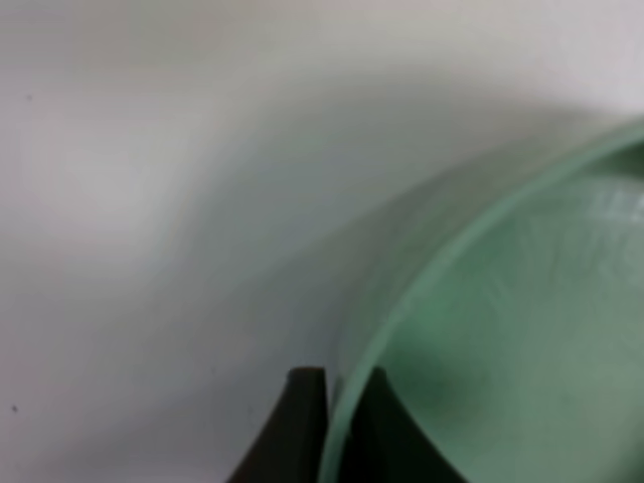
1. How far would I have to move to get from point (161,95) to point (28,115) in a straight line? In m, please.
0.032 metres
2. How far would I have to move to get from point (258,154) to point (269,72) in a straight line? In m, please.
0.019 metres
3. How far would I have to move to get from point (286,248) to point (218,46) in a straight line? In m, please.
0.049 metres
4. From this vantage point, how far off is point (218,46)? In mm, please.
141 millimetres
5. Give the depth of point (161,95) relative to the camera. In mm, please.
143 millimetres
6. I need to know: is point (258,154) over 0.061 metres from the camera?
yes
